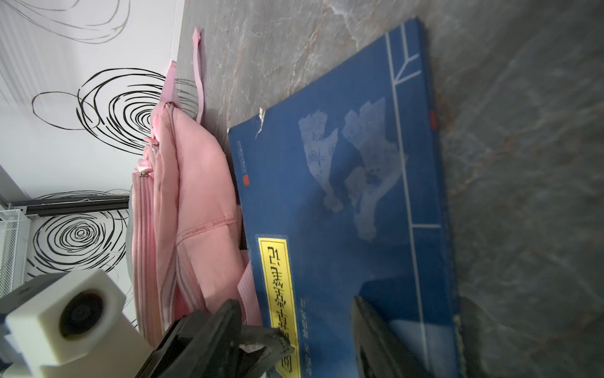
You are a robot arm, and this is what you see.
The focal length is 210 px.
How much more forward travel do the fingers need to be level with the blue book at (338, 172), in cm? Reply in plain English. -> Projected onto the approach axis, the distance from the fingertips to the blue book at (338, 172) comes to 2.8 centimeters.
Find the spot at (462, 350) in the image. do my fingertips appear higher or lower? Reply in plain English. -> In the image, the fingertips appear higher than the spot at (462, 350).
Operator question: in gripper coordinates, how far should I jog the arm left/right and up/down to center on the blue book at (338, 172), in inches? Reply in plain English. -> To center the blue book at (338, 172) on the tool axis, the gripper moves 0.8 inches to the right and 2.0 inches up.
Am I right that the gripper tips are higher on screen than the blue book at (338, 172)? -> No.
